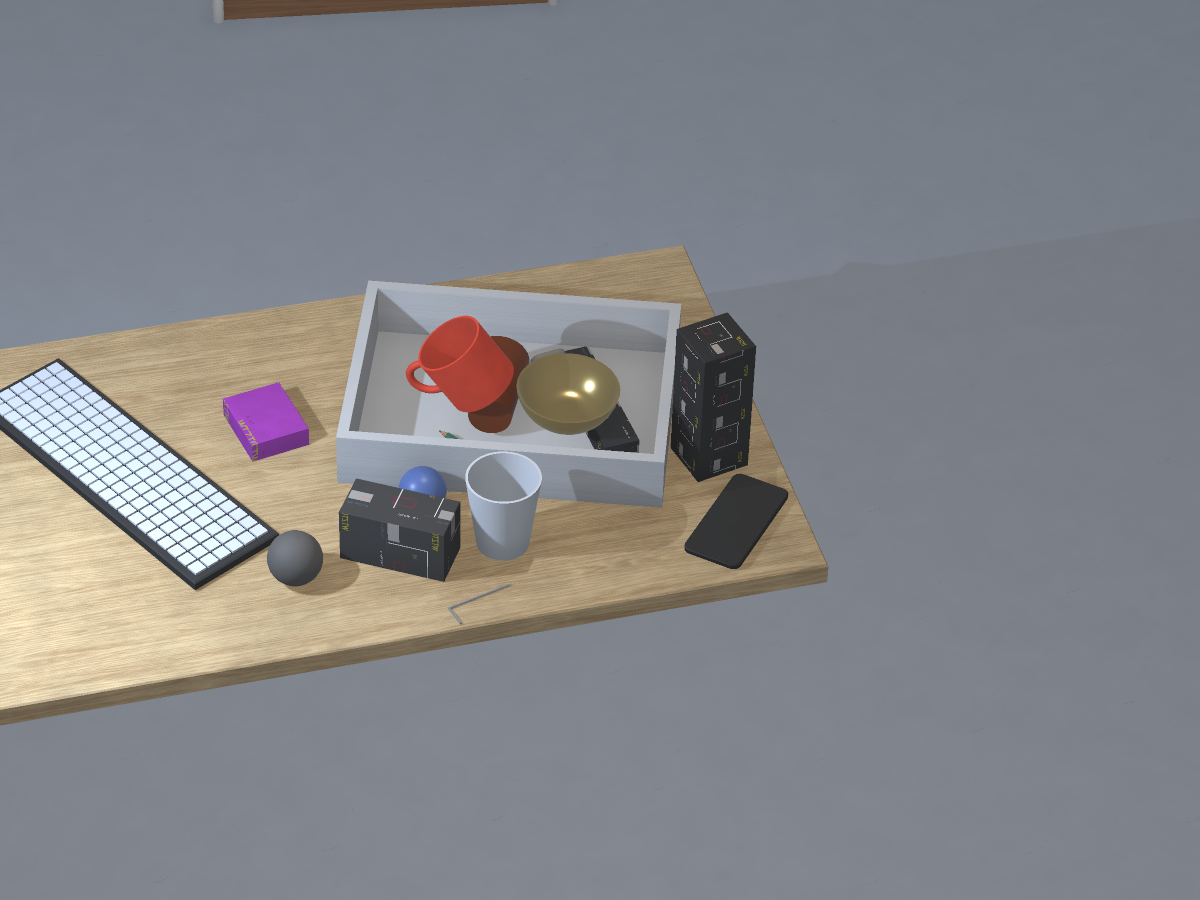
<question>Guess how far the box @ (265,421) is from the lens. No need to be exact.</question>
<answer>approx. 4.6m</answer>
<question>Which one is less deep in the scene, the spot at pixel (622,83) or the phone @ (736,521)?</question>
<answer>the phone @ (736,521)</answer>
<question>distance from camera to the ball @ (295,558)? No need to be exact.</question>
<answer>approx. 4.4m</answer>
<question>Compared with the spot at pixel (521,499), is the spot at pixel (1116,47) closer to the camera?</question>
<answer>no</answer>
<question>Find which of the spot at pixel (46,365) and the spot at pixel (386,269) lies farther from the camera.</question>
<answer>the spot at pixel (386,269)</answer>
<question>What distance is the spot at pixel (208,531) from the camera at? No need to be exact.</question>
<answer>approx. 4.5m</answer>
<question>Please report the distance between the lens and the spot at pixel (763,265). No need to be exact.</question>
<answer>approx. 5.8m</answer>
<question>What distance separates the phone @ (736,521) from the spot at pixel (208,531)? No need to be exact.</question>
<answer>approx. 0.6m</answer>
